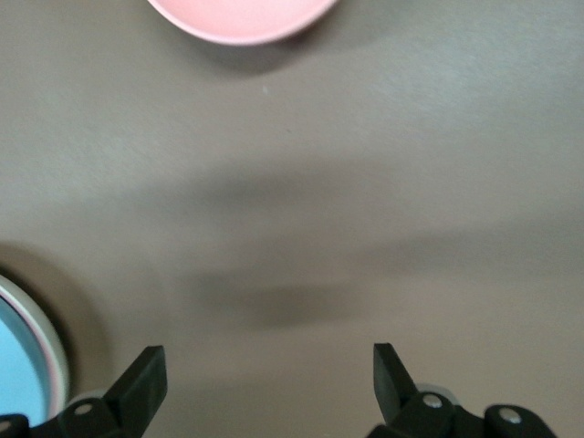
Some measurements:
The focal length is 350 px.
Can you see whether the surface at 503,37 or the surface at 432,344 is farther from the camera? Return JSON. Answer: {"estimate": "surface at 432,344"}
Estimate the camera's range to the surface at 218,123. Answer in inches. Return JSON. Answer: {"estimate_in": 9.5}
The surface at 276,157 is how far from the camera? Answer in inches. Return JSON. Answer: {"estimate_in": 9.4}
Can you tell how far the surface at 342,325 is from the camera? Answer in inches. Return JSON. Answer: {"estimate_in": 10.2}
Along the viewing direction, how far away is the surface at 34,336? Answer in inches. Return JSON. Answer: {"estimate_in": 10.8}
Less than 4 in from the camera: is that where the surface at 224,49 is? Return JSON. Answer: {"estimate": false}
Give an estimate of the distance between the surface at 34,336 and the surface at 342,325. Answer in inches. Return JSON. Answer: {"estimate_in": 9.5}
